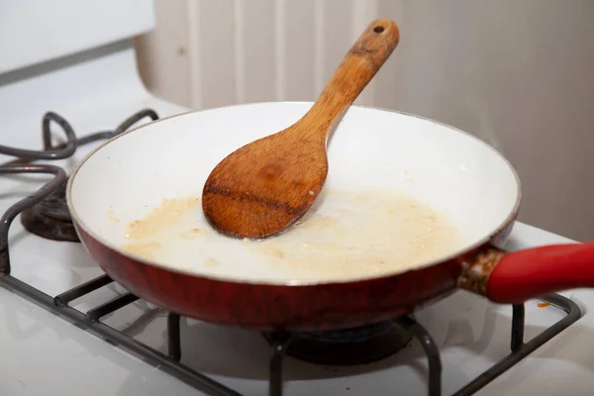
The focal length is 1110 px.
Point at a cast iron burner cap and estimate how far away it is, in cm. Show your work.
Location: (346, 344)
Endpoints: (268, 341), (410, 340)
Size in pixels = sqrt((410 - 268)^2 + (341 - 340)^2) = 142 px
Physical size ≈ 8.3 cm
Depth = focal length * physical size / size in pixels = 1110 * 8.3 / 142 = 64.9 cm
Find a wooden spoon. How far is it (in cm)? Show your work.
Location: (291, 151)
Endpoints: (224, 233), (396, 25)
Size in pixels = sqrt((396 - 224)^2 + (233 - 25)^2) = 270 px
Physical size ≈ 18.0 cm
Depth = focal length * physical size / size in pixels = 1110 * 18.0 / 270 = 74.0 cm
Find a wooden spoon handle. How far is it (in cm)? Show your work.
Location: (352, 74)
Endpoints: (310, 133), (393, 21)
Size in pixels = sqrt((393 - 310)^2 + (133 - 21)^2) = 139 px
Physical size ≈ 9.9 cm
Depth = focal length * physical size / size in pixels = 1110 * 9.9 / 139 = 79.1 cm
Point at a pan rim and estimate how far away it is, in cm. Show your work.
Location: (292, 283)
Endpoints: (70, 212), (518, 208)
Size in pixels = sqrt((518 - 70)^2 + (212 - 208)^2) = 448 px
Physical size ≈ 24.1 cm
Depth = focal length * physical size / size in pixels = 1110 * 24.1 / 448 = 59.7 cm
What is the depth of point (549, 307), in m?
0.700
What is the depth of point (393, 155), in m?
0.808
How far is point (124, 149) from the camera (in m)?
0.761
